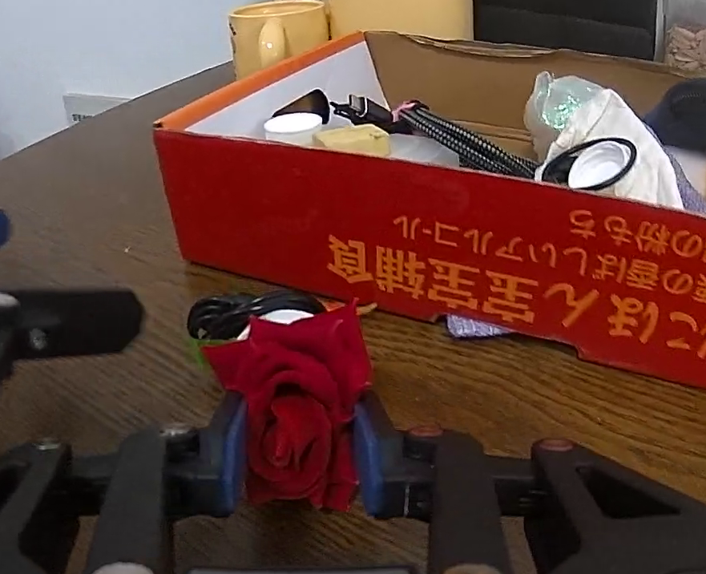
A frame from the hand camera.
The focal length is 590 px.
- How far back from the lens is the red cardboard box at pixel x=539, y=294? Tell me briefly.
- Close to 0.206 m.
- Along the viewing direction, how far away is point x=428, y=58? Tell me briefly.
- Around 0.400 m.
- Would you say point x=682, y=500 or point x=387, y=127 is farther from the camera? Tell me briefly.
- I think point x=387, y=127.
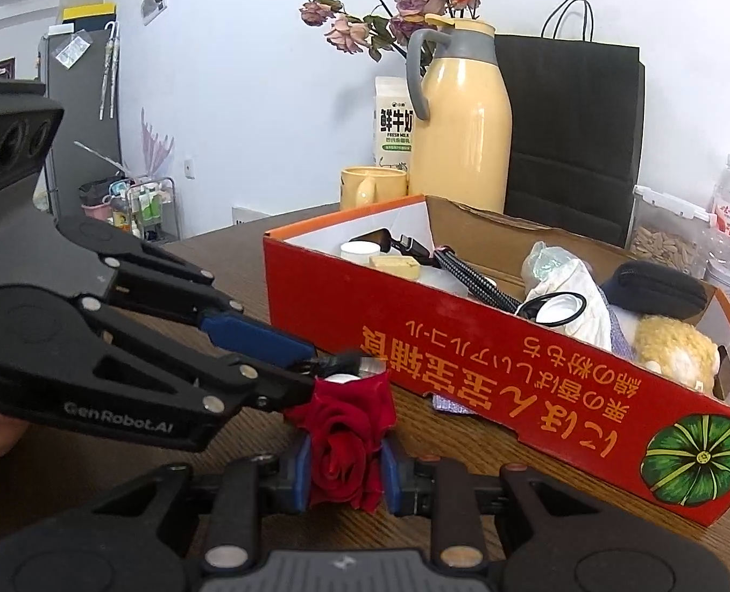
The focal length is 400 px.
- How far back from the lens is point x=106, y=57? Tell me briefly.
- Close to 1.945 m.
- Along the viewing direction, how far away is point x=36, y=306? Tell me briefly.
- Around 0.092 m.
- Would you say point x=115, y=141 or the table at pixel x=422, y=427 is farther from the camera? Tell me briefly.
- I think point x=115, y=141.
